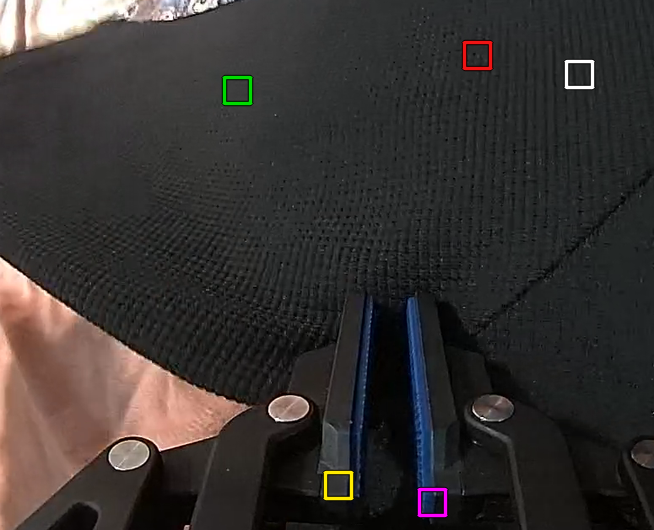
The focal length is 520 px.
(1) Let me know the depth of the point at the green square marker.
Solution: 0.164 meters
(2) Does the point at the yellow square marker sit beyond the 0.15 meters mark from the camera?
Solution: no
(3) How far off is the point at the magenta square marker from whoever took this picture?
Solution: 0.066 meters
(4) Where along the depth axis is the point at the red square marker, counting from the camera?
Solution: 0.124 meters
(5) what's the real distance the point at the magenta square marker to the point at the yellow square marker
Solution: 0.013 meters
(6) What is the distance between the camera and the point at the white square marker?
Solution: 0.106 meters
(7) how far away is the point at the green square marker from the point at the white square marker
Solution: 0.107 meters
